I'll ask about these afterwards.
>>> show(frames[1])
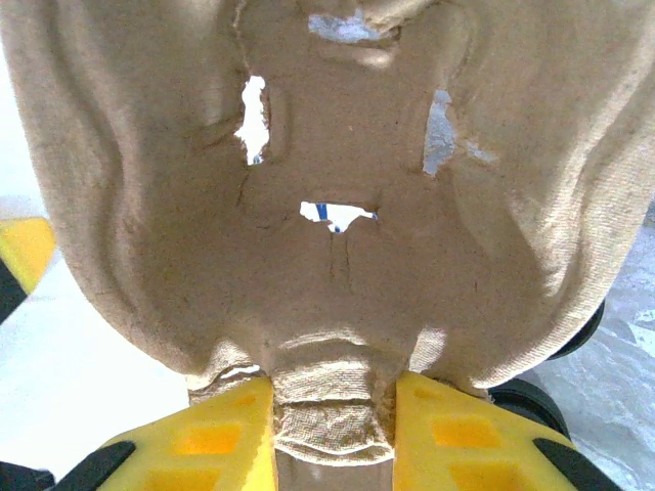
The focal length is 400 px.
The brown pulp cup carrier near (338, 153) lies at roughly 10.9 cm from the camera.
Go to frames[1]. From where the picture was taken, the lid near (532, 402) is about 31.4 cm away.
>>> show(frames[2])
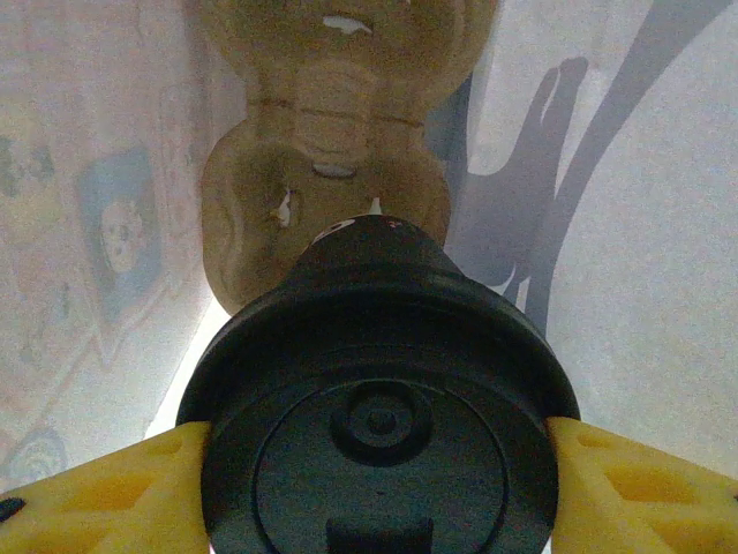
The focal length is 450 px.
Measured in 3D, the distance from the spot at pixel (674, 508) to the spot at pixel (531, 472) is 2.3 cm.
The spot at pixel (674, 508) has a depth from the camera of 6.1 cm.
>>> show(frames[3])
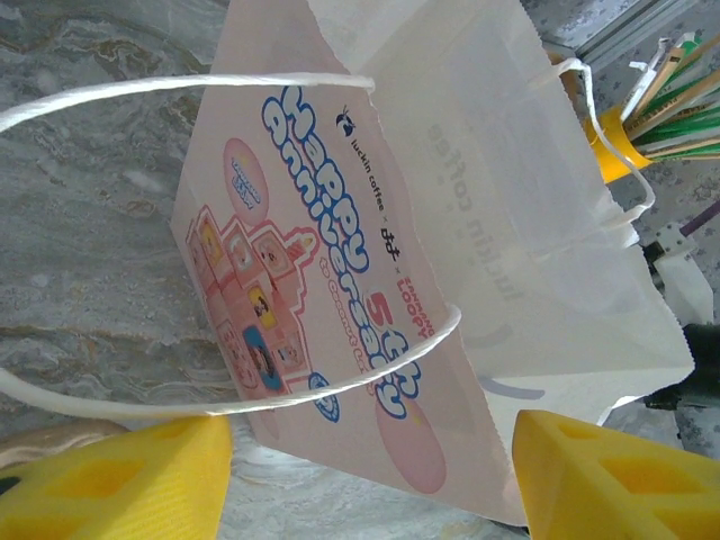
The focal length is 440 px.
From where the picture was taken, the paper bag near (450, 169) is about 24.8 cm away.
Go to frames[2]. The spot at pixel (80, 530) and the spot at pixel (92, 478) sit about 1.6 cm from each other.
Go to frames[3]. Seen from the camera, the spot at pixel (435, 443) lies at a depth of 15.8 cm.
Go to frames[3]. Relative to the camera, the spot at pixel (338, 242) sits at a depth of 17.3 cm.
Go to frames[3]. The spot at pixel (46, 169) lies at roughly 35.5 cm from the camera.
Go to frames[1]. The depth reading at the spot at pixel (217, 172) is 9.2 cm.
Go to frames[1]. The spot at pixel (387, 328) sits 8.9 cm from the camera.
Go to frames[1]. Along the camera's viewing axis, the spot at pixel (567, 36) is 6.9 cm out.
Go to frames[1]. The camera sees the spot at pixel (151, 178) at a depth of 7.5 cm.
